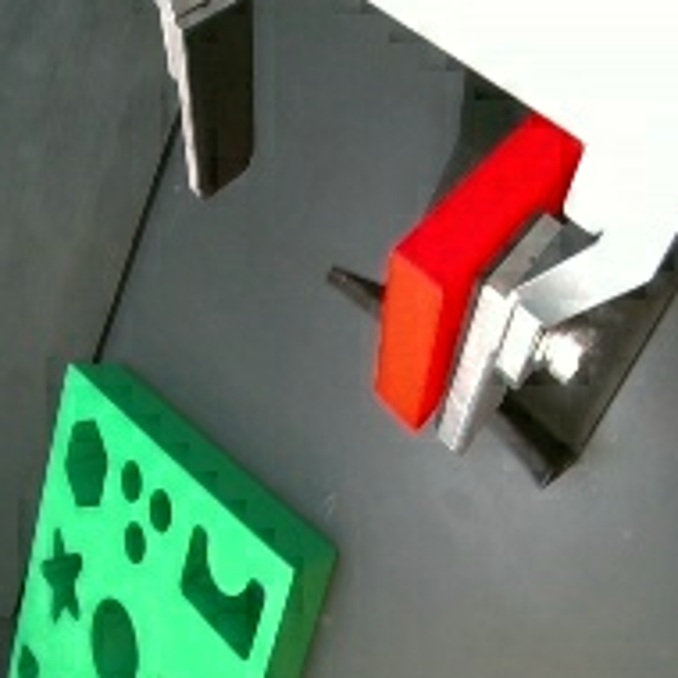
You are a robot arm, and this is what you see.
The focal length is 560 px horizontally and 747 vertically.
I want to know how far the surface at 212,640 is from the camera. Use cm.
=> 32.9 cm
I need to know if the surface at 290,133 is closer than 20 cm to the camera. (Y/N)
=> N
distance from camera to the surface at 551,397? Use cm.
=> 28.3 cm
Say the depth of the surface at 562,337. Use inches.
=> 11.0 in
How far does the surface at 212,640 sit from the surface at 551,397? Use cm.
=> 22.1 cm
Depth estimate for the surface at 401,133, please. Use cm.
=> 33.9 cm
